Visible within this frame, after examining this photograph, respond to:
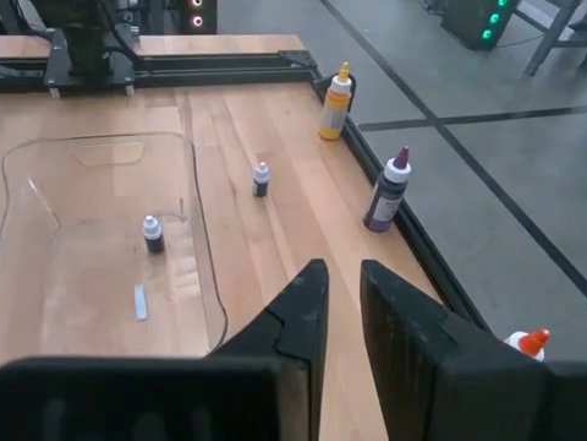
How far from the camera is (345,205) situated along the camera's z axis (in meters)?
0.527

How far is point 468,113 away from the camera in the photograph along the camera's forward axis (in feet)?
7.889

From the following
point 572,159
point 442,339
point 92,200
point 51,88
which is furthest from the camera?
point 572,159

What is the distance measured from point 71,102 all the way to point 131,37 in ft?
0.589

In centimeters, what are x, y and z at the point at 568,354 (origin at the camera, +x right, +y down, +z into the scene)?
(97.2, 47.3, 137.2)

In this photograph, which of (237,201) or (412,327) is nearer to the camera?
(412,327)

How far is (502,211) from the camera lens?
183.2cm

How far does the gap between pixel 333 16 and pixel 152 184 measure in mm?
3164

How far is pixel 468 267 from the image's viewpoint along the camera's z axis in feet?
5.181

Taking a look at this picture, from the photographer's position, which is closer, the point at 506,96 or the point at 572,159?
the point at 572,159

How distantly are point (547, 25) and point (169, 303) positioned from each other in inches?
153.84

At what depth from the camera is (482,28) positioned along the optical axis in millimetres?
3107

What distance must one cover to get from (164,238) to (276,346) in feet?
1.374

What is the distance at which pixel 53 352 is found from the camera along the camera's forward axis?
0.355 metres

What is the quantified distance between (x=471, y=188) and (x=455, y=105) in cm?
78.5

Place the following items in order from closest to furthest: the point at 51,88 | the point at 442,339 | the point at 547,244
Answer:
the point at 442,339 → the point at 51,88 → the point at 547,244

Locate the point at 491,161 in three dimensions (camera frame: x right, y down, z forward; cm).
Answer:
(106.1, -31.9, 209.5)

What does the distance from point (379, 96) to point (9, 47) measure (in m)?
2.063

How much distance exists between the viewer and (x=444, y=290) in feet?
1.433

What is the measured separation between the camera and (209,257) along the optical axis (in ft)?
1.454

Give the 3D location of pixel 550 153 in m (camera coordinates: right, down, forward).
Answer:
(1.475, -0.382, 2.223)

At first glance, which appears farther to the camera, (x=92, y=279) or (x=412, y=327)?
(x=92, y=279)

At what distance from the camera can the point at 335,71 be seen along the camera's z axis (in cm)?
254.3
